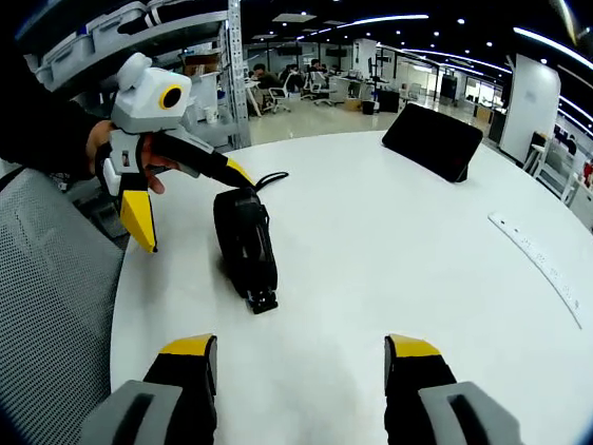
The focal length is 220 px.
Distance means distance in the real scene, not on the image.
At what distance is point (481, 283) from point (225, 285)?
0.303 m

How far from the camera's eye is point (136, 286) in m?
0.213

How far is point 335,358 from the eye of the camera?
157 millimetres

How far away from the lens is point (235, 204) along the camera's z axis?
0.184 meters

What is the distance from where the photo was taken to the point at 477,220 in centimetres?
28.7

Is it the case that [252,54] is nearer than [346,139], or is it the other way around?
[346,139]

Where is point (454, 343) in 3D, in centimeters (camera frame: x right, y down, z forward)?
(15.1, 11.2, 15.0)

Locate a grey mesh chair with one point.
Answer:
(32, 323)

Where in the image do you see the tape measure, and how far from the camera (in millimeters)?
[245,238], 181 millimeters

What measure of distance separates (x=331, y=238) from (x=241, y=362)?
17.2 centimetres

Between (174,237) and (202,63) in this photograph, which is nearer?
(174,237)

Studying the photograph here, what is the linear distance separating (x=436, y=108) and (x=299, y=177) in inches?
219.82

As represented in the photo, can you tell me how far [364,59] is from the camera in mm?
4468

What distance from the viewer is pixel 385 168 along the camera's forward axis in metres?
0.422

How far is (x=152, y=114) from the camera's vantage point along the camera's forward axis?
0.538 feet

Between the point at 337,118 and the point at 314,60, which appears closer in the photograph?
the point at 337,118

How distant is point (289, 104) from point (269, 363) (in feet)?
16.575

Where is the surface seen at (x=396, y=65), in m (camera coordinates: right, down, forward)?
(2.543, -4.045, 4.279)

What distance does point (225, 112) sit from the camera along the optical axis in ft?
3.805
